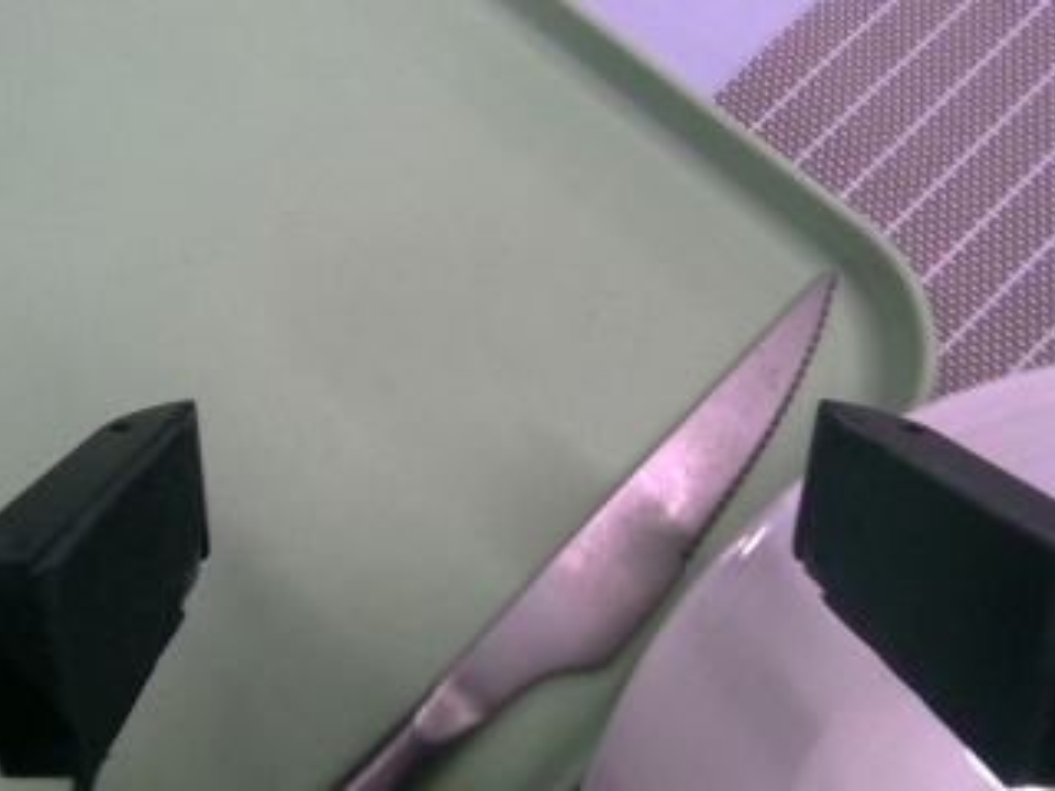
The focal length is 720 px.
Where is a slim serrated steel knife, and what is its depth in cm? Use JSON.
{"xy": [661, 509], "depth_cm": 14.7}
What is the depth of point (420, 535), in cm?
15.2
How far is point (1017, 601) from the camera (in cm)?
6.3
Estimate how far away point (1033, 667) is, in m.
0.06
